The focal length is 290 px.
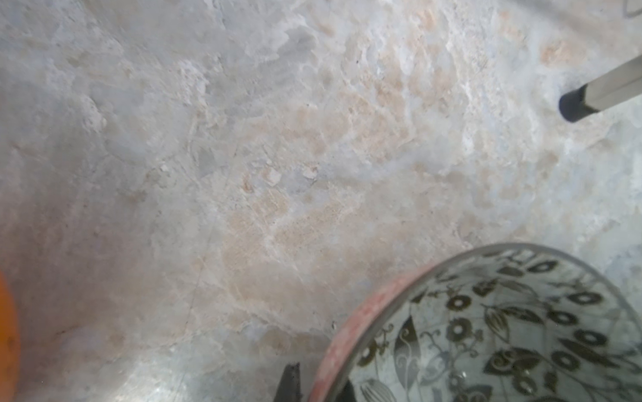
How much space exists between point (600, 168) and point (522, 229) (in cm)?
6.7

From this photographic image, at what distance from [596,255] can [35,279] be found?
0.265 metres

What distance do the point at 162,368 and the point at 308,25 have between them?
0.502ft

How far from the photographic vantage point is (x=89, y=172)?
4.40 inches

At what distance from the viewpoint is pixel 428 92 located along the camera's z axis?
0.152 m

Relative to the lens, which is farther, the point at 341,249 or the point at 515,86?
the point at 515,86

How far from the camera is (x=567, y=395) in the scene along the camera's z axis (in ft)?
0.364

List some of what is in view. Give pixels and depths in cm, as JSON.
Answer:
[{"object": "bowl", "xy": [506, 357], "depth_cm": 12.0}, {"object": "rack leg", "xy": [640, 75], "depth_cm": 14.0}]

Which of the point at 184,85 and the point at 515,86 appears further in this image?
the point at 515,86

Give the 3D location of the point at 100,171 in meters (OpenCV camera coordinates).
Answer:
(-0.087, -0.011, 0.113)

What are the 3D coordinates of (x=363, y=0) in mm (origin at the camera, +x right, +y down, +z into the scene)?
(21, -95, 151)

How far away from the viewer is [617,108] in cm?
18.2

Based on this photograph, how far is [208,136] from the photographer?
12.4cm

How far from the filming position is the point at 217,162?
0.404ft

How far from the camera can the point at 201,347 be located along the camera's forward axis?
112 millimetres

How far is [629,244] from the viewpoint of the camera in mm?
170

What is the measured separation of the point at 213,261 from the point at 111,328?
0.042m

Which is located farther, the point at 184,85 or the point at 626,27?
the point at 626,27
